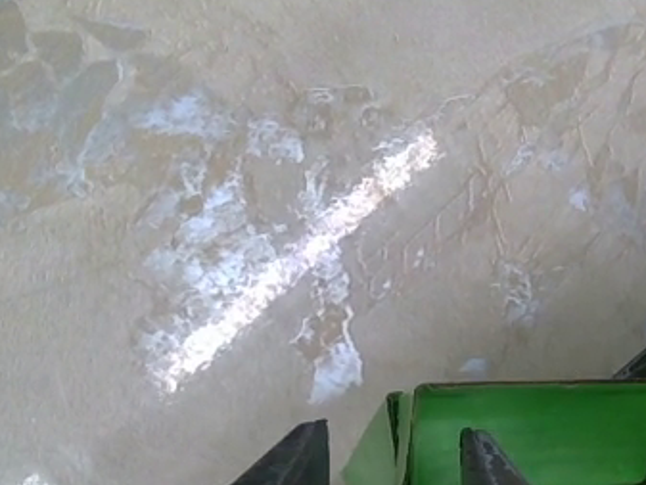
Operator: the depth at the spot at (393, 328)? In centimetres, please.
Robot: 25
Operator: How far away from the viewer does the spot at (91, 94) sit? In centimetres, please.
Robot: 27
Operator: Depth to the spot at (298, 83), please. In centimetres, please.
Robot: 27
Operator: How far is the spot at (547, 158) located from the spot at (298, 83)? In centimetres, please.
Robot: 10
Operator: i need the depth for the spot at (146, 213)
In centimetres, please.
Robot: 26
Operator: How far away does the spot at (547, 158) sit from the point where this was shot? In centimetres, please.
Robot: 28
